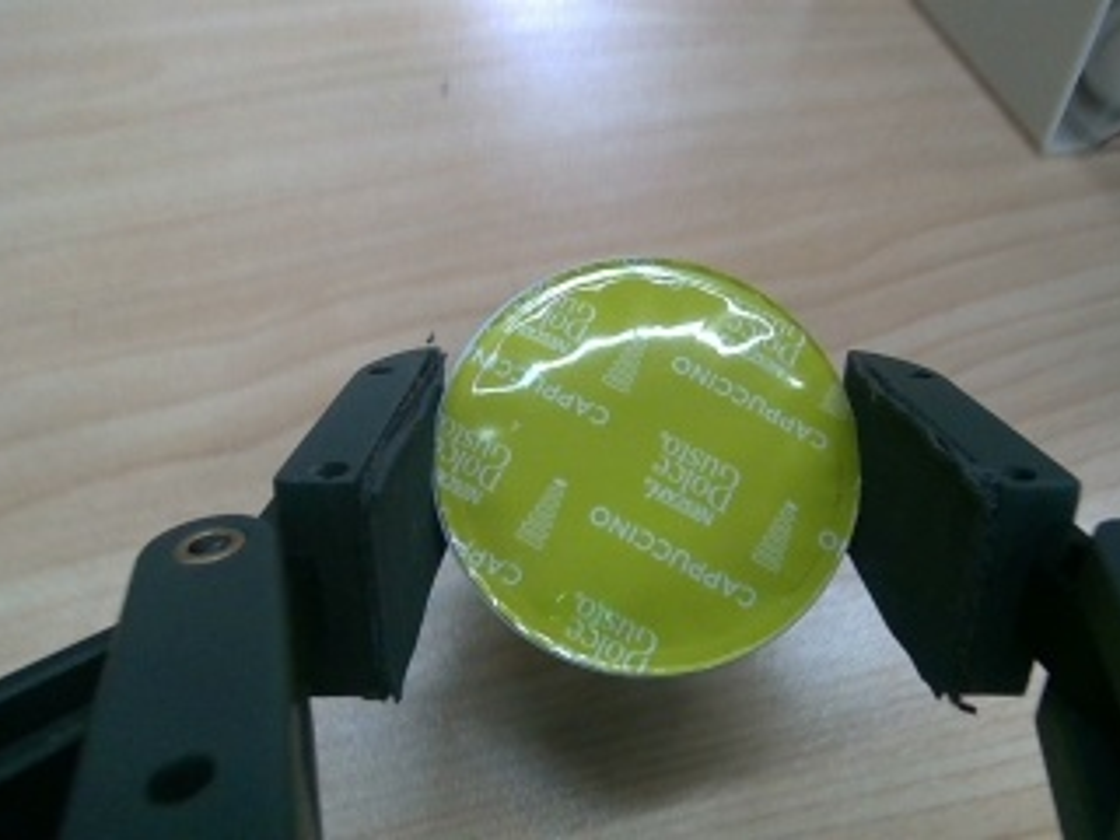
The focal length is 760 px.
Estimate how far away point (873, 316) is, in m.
0.17
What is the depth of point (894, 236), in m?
0.18
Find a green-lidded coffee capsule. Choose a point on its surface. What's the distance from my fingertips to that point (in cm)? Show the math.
Where the fingertips would meet: pixel (628, 387), depth ≈ 10.8 cm
Green-lidded coffee capsule: pixel (649, 442), depth ≈ 8.6 cm
Ahead = object depth - fingertip depth = 8.6 - 10.8 = -2.2 cm
Right of the fingertips ≈ 0.1 cm
Down from the fingertips ≈ 0.7 cm
Total distance = √(ahead² + right² + down²) = √((-2.2)² + 0.1² + 0.7²) = 2.3 cm
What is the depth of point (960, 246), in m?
0.18
